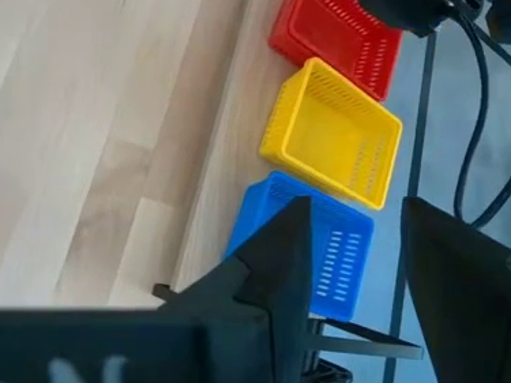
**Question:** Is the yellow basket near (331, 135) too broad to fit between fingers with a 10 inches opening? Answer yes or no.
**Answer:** no

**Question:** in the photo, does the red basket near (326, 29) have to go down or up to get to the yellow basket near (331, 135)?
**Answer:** down

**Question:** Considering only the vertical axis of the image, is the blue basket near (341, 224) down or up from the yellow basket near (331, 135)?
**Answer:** down

